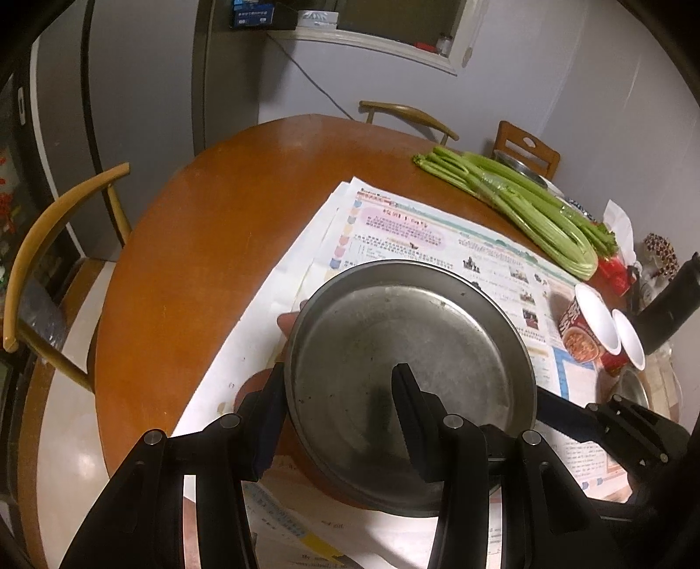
far object the spot at (233, 330) vs the spot at (479, 84): The spot at (479, 84)
the spot at (389, 418) camera depth: 5 inches
the spot at (229, 407) z-depth: 6 inches
the spot at (386, 316) camera range: 6 inches
